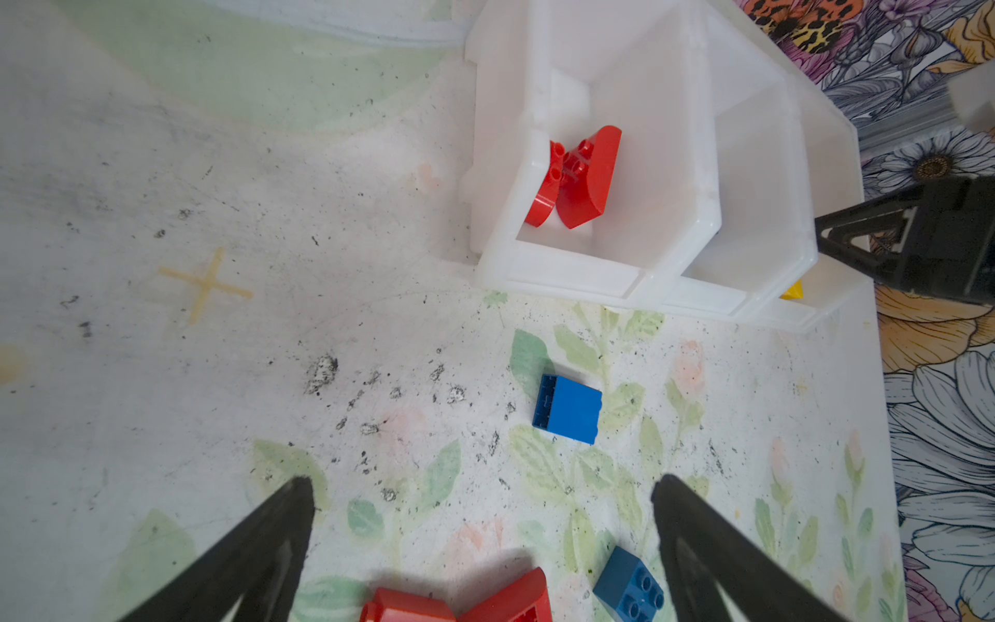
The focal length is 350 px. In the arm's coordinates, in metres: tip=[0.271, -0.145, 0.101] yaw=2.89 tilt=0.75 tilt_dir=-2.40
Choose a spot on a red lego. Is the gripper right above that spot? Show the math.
Red lego: at (520, 603)
Where the gripper would land: (405, 432)
Offset right in the image ≈ 0.056 m
Offset up in the image ≈ -0.080 m
Image right, in the arm's axes = (cos(yaw), sin(yaw)) = (cos(2.89), sin(2.89)) = (-0.969, 0.249)
Image up, in the arm's axes = (-sin(yaw), cos(yaw)) = (-0.249, -0.969)
Move = offset right × image right + offset up × image up = 0.056 × (-0.969, 0.249) + (-0.080) × (-0.249, -0.969) = (-0.034, 0.091) m
New position = tip + move = (0.271, -0.145) + (-0.034, 0.091) = (0.237, -0.054) m
Length of the move = √((-0.034)² + 0.091²) = 0.097 m
Lined up (within 0.02 m)? 0.097 ≥ 0.02, so no
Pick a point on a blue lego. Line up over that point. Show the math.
Blue lego: at (568, 403)
Where the gripper would land: (405, 432)
Offset right in the image ≈ 0.094 m
Offset up in the image ≈ 0.009 m
Image right, in the arm's axes = (cos(yaw), sin(yaw)) = (cos(2.89), sin(2.89)) = (-0.969, 0.249)
Image up, in the arm's axes = (-sin(yaw), cos(yaw)) = (-0.249, -0.969)
Move = offset right × image right + offset up × image up = 0.094 × (-0.969, 0.249) + 0.009 × (-0.249, -0.969) = (-0.093, 0.015) m
New position = tip + move = (0.271, -0.145) + (-0.093, 0.015) = (0.178, -0.130) m
Length of the move = √((-0.093)² + 0.015²) = 0.094 m
Lined up to begin with (within 0.02 m)? 0.094 ≥ 0.02, so no
